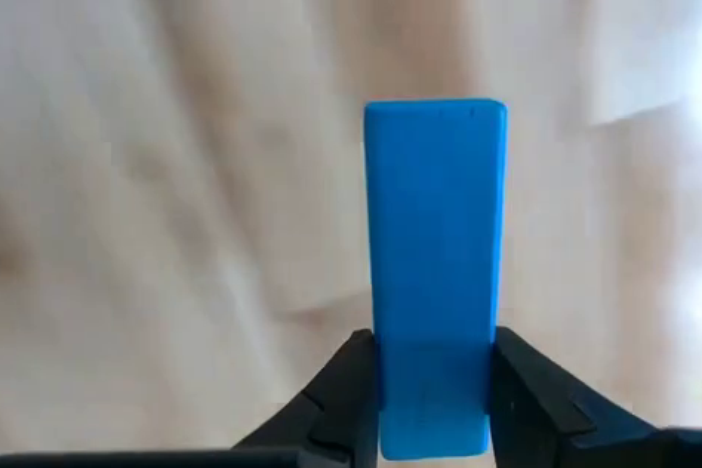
Camera-to-blue bar block range? No need to be exact.
8 cm.

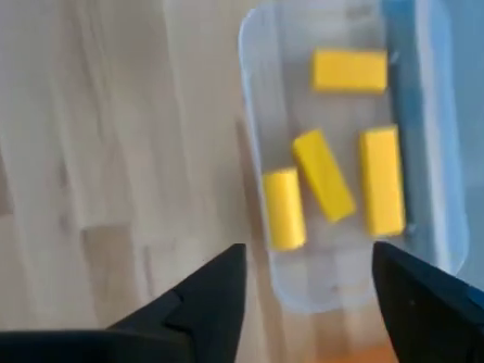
Camera-to-yellow cube @ (349, 71) range? No need to be exact.
29 cm.

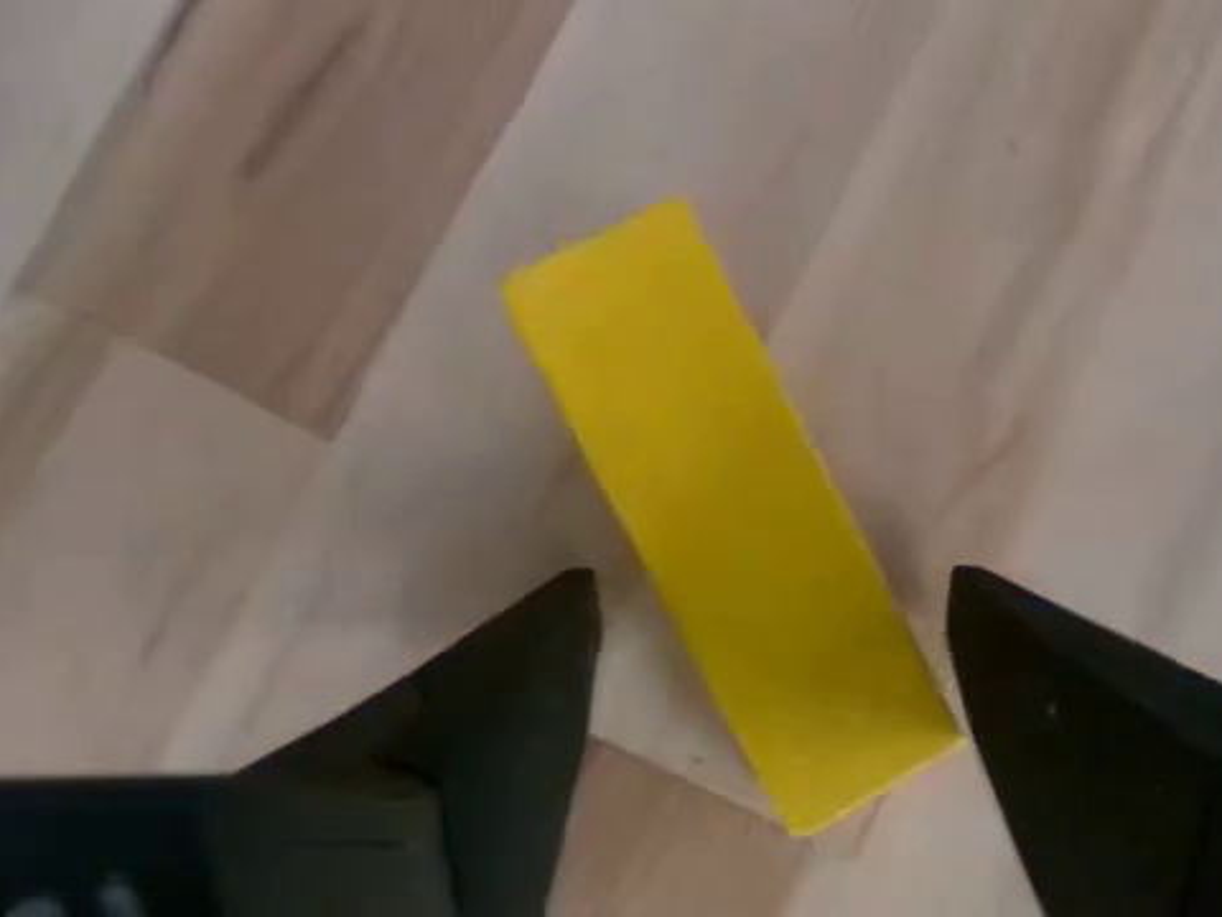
Camera-to-yellow bar block range? No need to be exact.
9 cm.

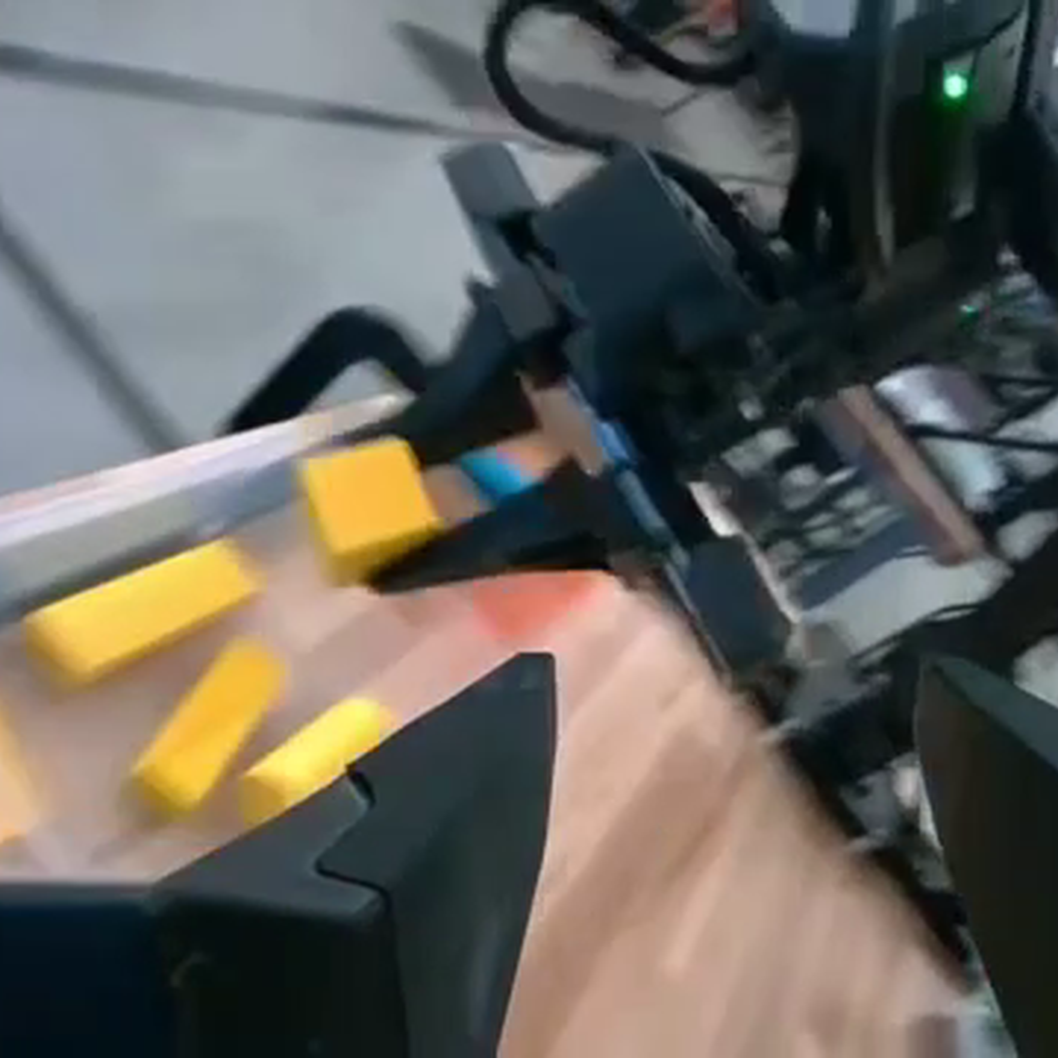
Camera-to-yellow block @ (148, 606) range? No need to be exact.
37 cm.

